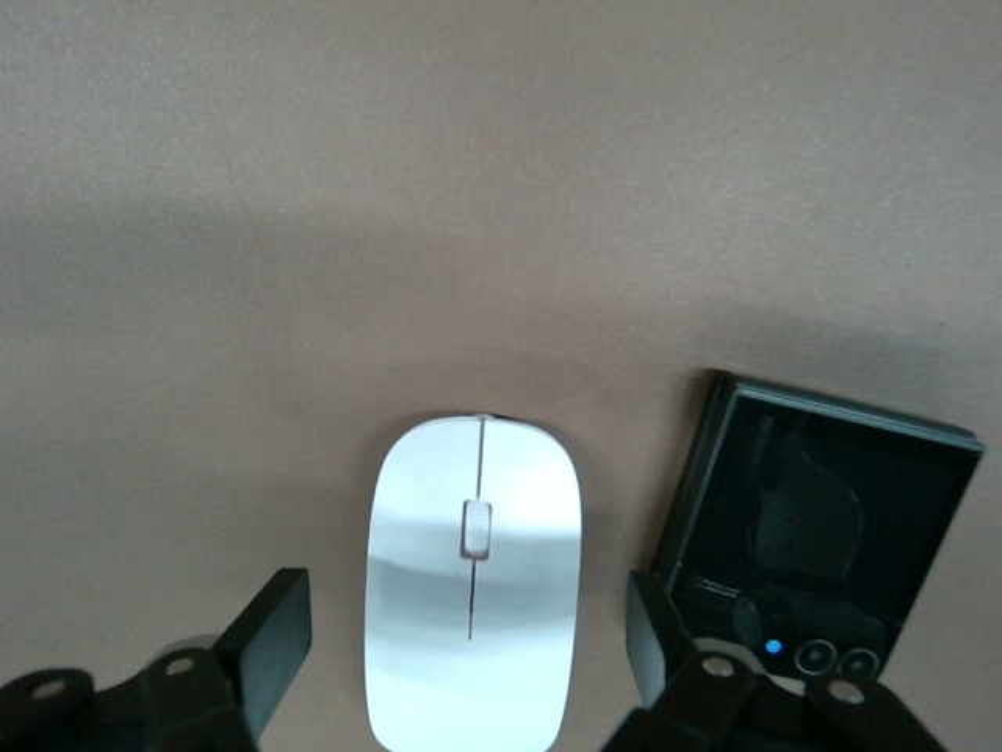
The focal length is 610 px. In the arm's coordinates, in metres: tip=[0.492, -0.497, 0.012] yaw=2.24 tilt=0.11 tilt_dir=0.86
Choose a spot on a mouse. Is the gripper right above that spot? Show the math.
Mouse: pixel (473, 580)
Spot straight below the gripper: (467, 612)
Gap right in the image ≈ 0.002 m
Gap up in the image ≈ 0.014 m
Image right, in the arm's axes = (cos(yaw), sin(yaw)) = (cos(2.24), sin(2.24)) = (-0.620, 0.784)
Image up, in the arm's axes = (-sin(yaw), cos(yaw)) = (-0.784, -0.620)
Move = gap right × image right + gap up × image up = 0.002 × (-0.620, 0.784) + 0.014 × (-0.784, -0.620) = (-0.012, -0.007) m
New position = tip + move = (0.492, -0.497) + (-0.012, -0.007) = (0.480, -0.504) m
Length of the move = √((-0.012)² + (-0.007)²) = 0.014 m
Lined up (within 0.02 m)? 0.014 < 0.02, so yes
